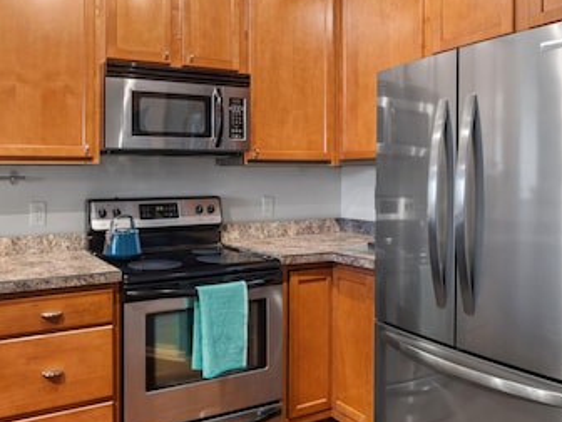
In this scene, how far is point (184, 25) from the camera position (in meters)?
2.43

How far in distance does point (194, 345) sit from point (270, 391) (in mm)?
487

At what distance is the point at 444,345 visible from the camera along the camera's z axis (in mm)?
2030

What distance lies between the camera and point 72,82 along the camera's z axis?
2138 millimetres

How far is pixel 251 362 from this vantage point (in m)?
2.40

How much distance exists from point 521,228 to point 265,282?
1050 millimetres

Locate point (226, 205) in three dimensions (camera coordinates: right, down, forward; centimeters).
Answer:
(-33, -4, 299)

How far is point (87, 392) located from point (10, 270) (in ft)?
1.87

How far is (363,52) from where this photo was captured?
2.86m

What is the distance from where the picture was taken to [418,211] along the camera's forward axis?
206 centimetres

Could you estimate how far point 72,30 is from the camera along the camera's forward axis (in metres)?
2.12

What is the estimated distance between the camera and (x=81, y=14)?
2128 mm

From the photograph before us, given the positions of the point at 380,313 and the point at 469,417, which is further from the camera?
the point at 380,313

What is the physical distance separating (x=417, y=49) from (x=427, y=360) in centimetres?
142

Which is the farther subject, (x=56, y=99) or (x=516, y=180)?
(x=56, y=99)

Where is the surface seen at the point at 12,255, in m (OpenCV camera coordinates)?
(-1.26, 0.21, 2.25)

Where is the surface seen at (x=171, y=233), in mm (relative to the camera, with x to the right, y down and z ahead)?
(-589, 120, 2686)

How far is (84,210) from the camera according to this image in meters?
2.49

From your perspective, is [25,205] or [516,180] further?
[25,205]

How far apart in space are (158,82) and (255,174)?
953 millimetres

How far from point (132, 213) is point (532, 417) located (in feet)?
5.86
